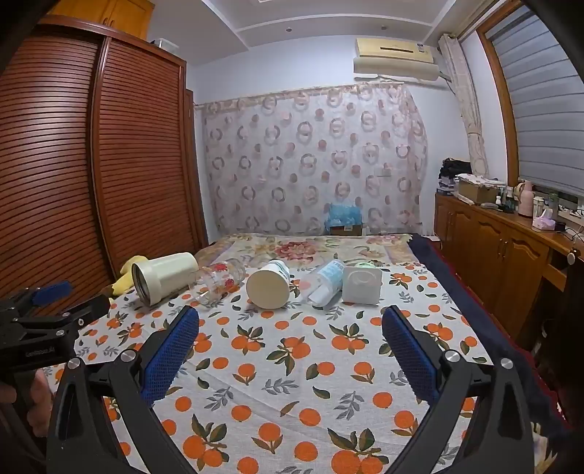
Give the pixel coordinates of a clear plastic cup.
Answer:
(324, 282)

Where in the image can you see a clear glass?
(221, 279)

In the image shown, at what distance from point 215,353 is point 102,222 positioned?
886 millimetres

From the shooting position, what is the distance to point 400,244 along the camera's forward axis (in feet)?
4.38

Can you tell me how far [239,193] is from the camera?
2.33 meters

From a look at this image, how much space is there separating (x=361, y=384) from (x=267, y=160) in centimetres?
224.2

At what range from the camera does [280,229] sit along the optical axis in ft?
7.78

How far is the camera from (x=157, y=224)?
1.10 m

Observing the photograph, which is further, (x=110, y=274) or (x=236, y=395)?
(x=110, y=274)

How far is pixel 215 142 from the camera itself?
218.8 centimetres

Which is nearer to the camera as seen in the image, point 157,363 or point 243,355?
point 157,363

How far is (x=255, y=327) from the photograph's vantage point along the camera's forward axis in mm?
321

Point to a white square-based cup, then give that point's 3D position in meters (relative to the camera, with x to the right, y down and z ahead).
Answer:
[362,284], at (0.116, 0.063, 0.345)

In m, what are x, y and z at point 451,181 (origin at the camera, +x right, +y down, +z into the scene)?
(1.514, -0.602, 1.655)

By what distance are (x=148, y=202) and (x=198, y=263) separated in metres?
0.44

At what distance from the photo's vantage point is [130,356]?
0.194 ft

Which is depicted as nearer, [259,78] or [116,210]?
[116,210]

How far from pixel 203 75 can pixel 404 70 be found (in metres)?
2.27

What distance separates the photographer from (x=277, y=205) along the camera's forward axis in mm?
2304

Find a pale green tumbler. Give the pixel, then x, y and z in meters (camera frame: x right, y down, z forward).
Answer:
(164, 276), at (-0.243, 0.060, 0.383)

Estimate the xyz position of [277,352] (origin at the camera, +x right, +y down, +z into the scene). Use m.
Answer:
(-0.017, 0.137, 0.267)

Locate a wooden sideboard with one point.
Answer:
(503, 248)
